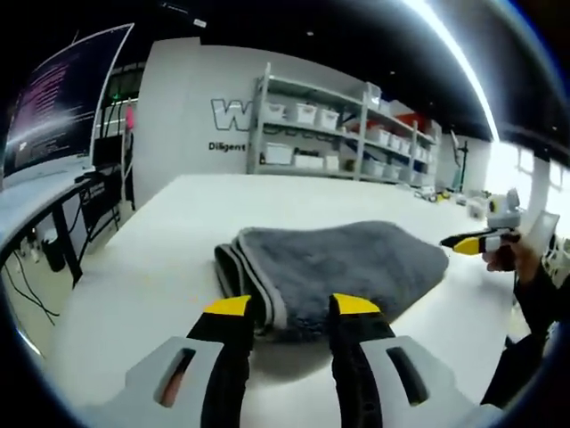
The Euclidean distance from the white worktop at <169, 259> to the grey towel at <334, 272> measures twenty-two centimetres.
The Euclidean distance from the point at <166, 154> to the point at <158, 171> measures twenty-five centimetres.
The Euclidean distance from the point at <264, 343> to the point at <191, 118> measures two hundred seventy-seven centimetres.
